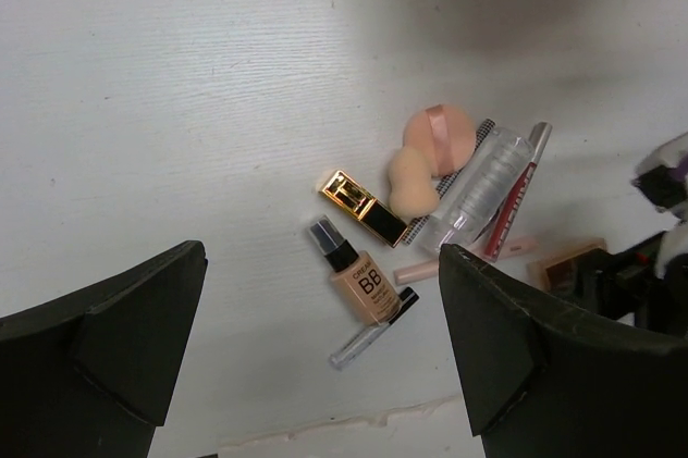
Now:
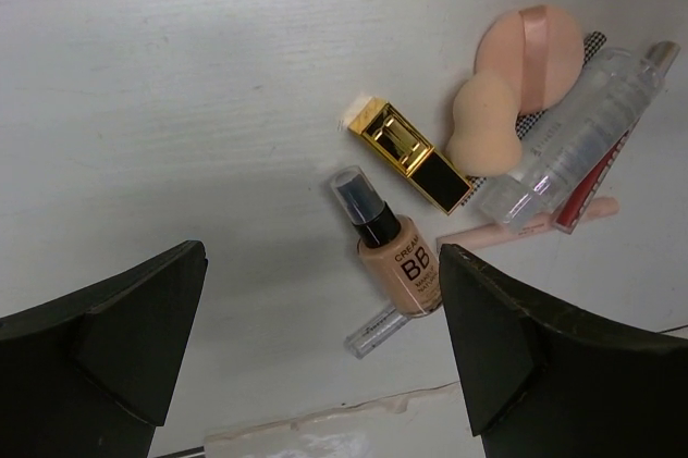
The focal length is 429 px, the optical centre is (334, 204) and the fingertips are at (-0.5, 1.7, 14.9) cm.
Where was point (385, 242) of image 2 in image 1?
[346, 266]
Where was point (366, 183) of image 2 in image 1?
[330, 225]
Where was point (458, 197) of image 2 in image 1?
[399, 233]
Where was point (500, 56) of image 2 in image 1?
[415, 137]
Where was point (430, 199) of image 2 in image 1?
[378, 236]
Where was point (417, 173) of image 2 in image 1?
[366, 217]
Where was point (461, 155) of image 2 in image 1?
[395, 204]
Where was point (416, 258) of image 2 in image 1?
[369, 277]
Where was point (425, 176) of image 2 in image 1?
[372, 219]
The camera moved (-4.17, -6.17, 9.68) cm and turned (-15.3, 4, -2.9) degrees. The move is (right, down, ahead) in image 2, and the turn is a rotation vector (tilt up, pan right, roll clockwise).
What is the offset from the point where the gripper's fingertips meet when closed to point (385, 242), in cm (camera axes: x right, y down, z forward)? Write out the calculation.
In image 1: (346, 266)
Lens distortion: small
Corrected for the turn = (346, 266) rotated by (15.3, -4, 2.9) degrees = (316, 151)
Parallax in y = 151 - 242 = -91 px
Pixels from centre = 151 - 204 = -53 px
Depth = (focal length · move down - pixels from centre · move ahead) / parallax = (429 · (-6.17) - (-53) · 9.68) / (-91) = (-2646.93 - (-513.04)) / (-91) = -2133.89 / (-91) = 23.4 cm
Right of the camera = (x - centre x) · depth / focal length = (385 - 334) · 23.4 / 429 = 2.8 cm
Down from the camera = (y - centre y) · depth / focal length = (242 - 204) · 23.4 / 429 = 2.1 cm
From the fingertips = (right, down, depth) - fingertips = (2.8, 2.1, 23.4) - (-0.5, 1.7, 14.9) = (3.3, 0.4, 8.5) cm
Between the fingers? no
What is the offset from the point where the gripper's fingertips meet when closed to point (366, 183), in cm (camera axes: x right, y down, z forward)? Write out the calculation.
In image 1: (330, 225)
Lens distortion: small
Corrected for the turn = (330, 225) rotated by (15.3, -4, 2.9) degrees = (301, 108)
Parallax in y = 108 - 183 = -75 px
Pixels from centre = 108 - 204 = -96 px
Depth = (focal length · move down - pixels from centre · move ahead) / parallax = (429 · (-6.17) - (-96) · 9.68) / (-75) = (-2646.93 - (-929.28)) / (-75) = -1717.65 / (-75) = 22.9 cm
Right of the camera = (x - centre x) · depth / focal length = (366 - 334) · 22.9 / 429 = 1.7 cm
Down from the camera = (y - centre y) · depth / focal length = (183 - 204) · 22.9 / 429 = -1.1 cm
From the fingertips = (right, down, depth) - fingertips = (1.7, -1.1, 22.9) - (-0.5, 1.7, 14.9) = (2.2, -2.8, 8.0) cm
Between the fingers? no
